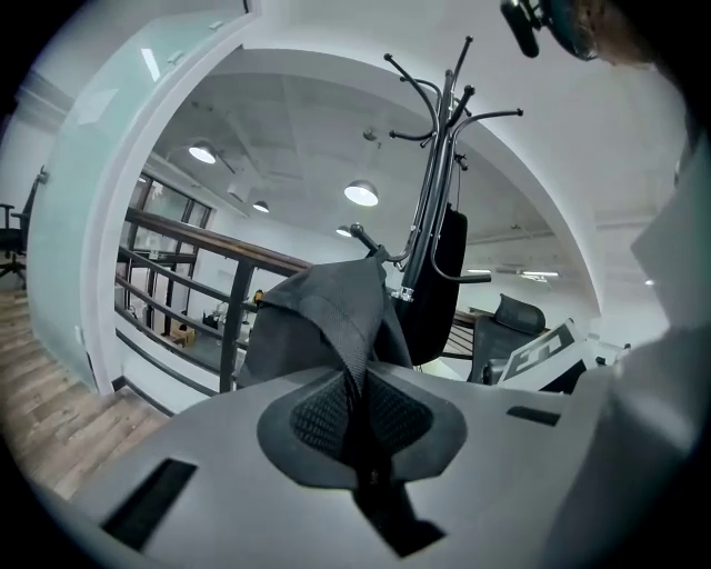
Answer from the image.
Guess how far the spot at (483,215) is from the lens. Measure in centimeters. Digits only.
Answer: 317.8
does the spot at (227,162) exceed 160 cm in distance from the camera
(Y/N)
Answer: Y
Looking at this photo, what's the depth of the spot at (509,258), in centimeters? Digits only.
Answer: 419.6
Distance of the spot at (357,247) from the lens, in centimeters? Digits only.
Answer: 560.6
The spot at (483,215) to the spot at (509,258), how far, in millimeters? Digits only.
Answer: 2346
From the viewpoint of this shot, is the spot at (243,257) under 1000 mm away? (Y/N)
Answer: Y
